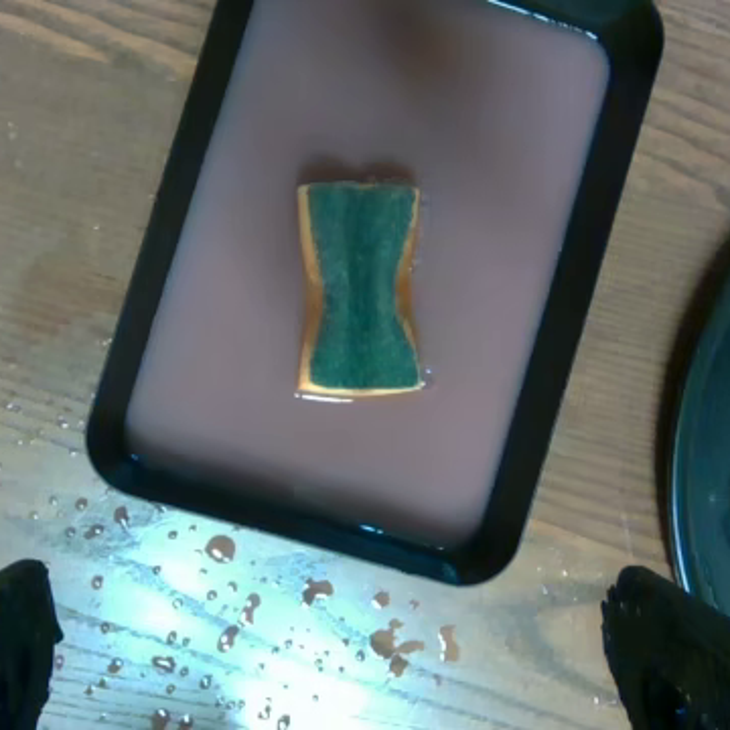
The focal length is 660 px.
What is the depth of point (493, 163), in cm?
31.5
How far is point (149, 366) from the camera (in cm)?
30.3
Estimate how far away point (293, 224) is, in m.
0.308
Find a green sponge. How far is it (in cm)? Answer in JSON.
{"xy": [359, 363], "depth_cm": 28.5}
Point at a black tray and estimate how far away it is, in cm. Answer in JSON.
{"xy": [491, 548], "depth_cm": 31.5}
